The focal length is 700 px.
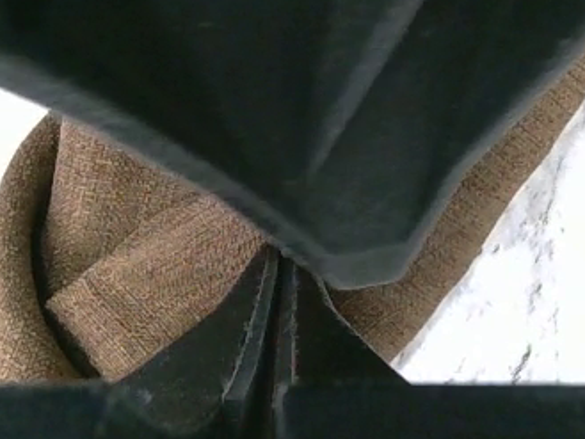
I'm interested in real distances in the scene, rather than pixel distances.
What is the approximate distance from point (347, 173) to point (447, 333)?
0.295 feet

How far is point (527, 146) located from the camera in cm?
13.9

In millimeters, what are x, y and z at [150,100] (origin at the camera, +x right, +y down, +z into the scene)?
(-13, -11, 65)

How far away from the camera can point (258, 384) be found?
0.082m

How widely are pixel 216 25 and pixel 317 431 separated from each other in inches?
1.70

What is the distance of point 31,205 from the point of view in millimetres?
167

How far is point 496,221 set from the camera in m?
0.146

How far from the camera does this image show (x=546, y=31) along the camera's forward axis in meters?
0.072

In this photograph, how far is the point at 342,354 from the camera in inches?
3.58

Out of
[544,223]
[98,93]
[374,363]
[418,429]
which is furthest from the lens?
[544,223]

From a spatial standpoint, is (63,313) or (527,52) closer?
(527,52)

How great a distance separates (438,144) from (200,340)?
0.042 metres

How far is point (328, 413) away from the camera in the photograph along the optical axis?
33 mm

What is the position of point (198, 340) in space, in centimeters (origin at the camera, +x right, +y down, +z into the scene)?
(-1.3, 1.6, 9.7)

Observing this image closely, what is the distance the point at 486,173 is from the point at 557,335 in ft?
0.147

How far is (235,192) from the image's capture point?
81 mm

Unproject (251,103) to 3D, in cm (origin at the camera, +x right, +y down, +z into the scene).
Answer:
(-0.4, -1.2, 7.3)

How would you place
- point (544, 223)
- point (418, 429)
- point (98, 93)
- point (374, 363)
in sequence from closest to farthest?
1. point (418, 429)
2. point (98, 93)
3. point (374, 363)
4. point (544, 223)

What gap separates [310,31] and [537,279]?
107 millimetres

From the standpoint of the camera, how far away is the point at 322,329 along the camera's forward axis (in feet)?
0.329

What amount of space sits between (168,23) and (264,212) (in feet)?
0.099

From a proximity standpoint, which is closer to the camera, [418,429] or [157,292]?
[418,429]

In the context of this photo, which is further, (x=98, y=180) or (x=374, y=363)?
(x=98, y=180)
